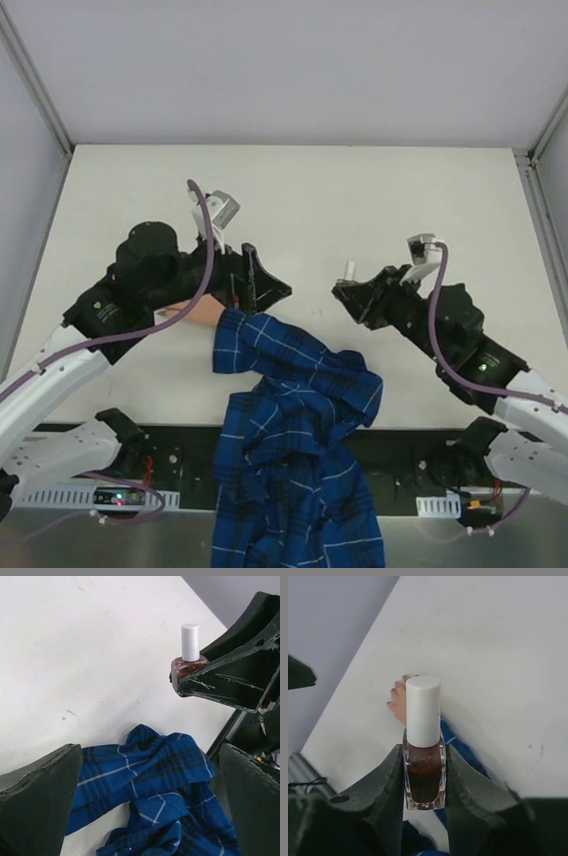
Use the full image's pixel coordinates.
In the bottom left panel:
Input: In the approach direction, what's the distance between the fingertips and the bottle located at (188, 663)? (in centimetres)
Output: 10.5 centimetres
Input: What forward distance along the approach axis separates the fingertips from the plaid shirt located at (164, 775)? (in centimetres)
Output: 10.2 centimetres
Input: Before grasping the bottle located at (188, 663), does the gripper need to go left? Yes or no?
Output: no
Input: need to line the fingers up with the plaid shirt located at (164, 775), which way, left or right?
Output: right
